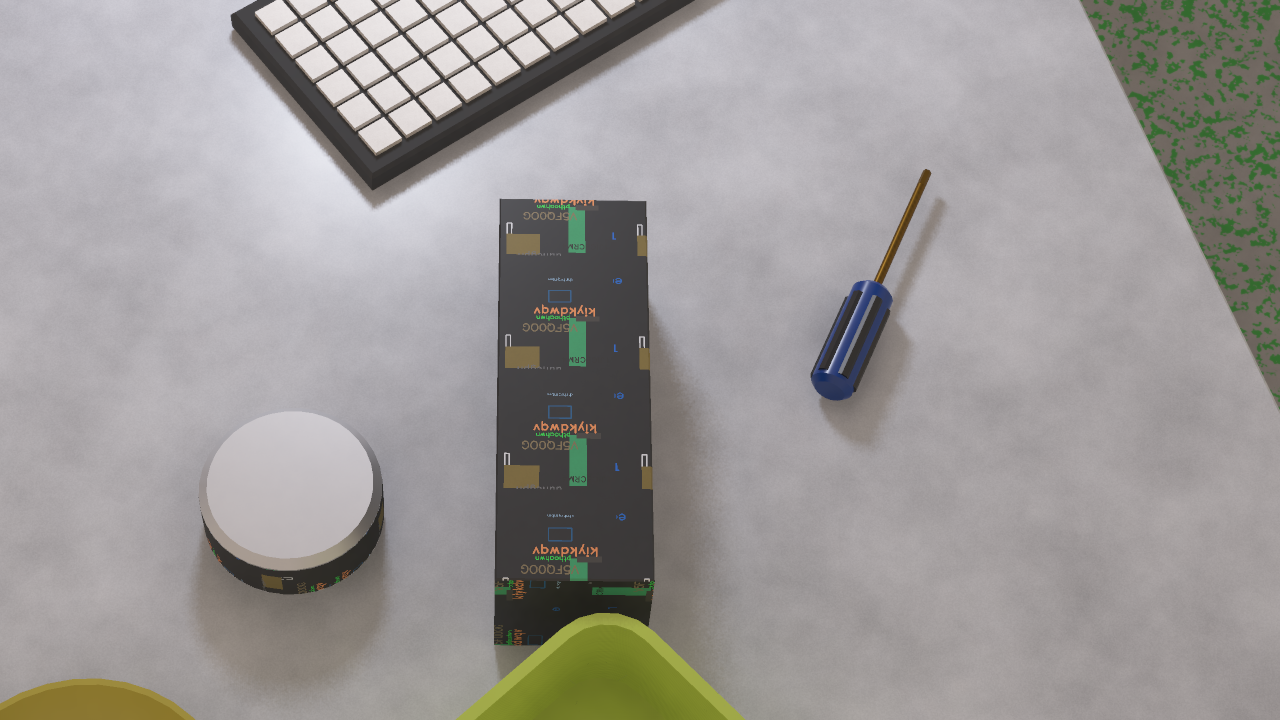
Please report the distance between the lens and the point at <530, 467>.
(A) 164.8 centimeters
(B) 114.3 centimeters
B
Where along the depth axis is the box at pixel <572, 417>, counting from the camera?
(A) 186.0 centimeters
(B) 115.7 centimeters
B
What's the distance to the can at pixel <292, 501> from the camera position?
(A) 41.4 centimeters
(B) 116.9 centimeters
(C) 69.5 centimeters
B
